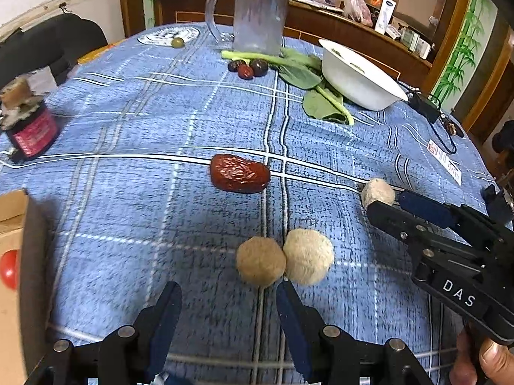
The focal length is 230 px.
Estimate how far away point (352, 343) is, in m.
0.066
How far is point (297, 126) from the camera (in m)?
0.204
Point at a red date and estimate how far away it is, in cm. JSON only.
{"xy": [239, 173], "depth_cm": 15.5}
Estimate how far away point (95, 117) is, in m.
0.207
